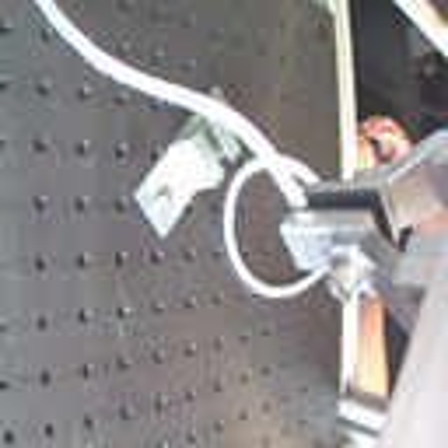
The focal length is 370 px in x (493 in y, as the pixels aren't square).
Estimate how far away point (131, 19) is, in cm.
22.0
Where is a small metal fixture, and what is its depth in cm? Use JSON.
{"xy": [183, 166], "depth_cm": 23.7}
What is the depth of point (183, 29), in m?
0.245
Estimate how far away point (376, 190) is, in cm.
11.5
